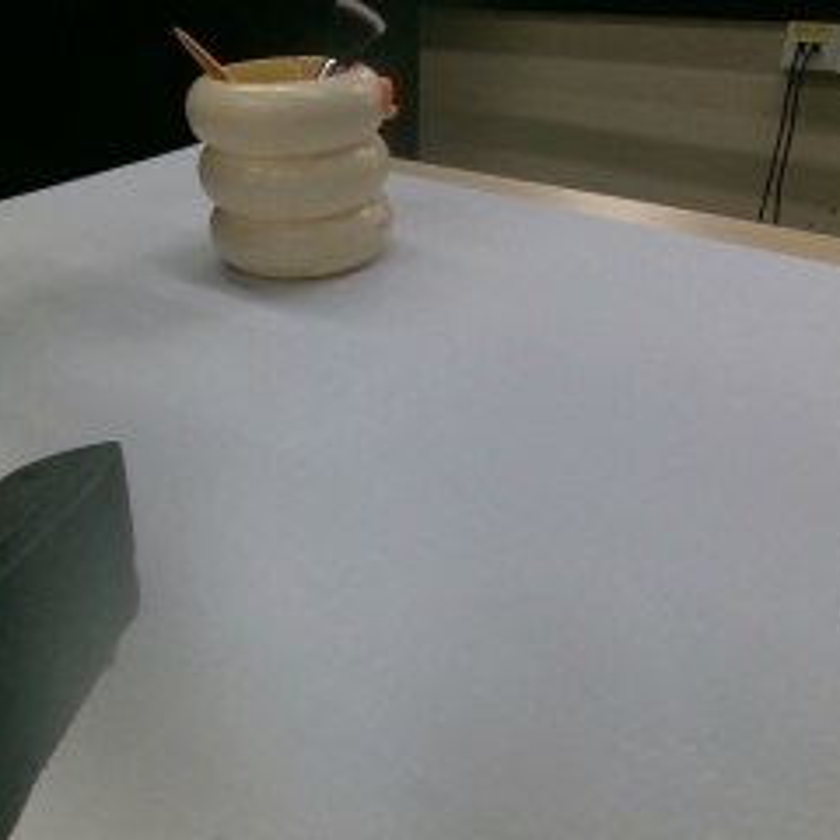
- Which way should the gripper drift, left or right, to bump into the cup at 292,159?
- left
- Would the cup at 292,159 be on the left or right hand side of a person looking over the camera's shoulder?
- left
